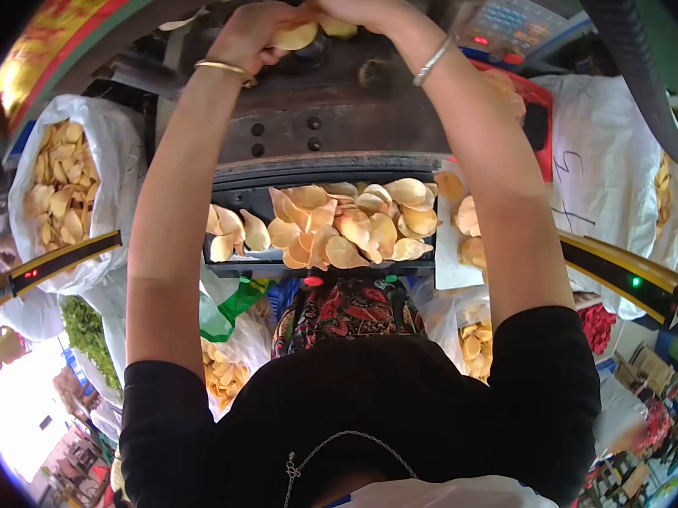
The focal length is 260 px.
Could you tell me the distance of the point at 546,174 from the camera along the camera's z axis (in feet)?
1.350

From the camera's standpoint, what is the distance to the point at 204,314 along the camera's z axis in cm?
67.1

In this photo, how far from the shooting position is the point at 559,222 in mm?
401

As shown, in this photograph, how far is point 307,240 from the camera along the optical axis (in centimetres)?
48.8

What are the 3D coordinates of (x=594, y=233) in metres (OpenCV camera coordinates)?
(0.455, -0.040, 0.296)

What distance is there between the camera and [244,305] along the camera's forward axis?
76.3cm

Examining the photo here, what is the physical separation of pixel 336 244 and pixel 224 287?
36.1 centimetres

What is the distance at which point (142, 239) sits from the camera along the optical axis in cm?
17.6

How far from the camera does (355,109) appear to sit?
0.325 meters

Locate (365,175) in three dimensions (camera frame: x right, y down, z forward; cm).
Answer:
(4.5, -14.0, 44.9)

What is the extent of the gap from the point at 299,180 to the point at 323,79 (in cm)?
22.9

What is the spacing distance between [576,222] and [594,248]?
28.3 centimetres

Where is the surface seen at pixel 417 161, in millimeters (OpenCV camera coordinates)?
(124, -149, 389)

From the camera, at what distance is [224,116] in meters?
0.199

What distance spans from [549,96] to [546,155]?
15.1cm

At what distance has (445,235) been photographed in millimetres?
522
